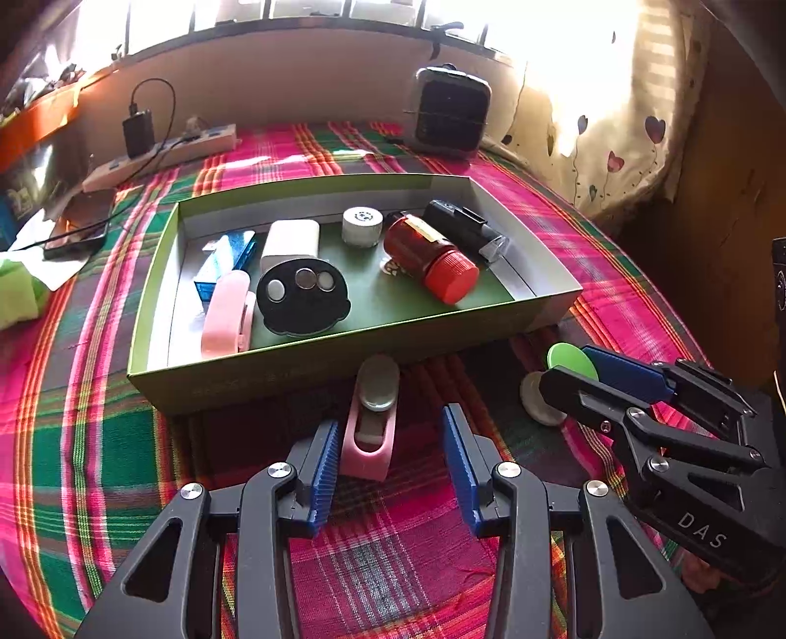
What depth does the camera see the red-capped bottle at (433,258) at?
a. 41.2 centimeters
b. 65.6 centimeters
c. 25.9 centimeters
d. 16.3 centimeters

d

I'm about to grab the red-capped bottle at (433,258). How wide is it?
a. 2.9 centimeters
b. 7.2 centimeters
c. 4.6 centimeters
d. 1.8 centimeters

a

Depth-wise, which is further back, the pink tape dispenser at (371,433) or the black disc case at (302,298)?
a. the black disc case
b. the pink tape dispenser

a

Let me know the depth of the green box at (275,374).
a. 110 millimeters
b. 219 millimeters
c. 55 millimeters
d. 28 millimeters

a

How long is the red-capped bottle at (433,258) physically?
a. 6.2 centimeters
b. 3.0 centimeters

a

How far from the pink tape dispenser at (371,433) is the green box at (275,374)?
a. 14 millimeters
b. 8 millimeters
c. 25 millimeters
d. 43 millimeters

d

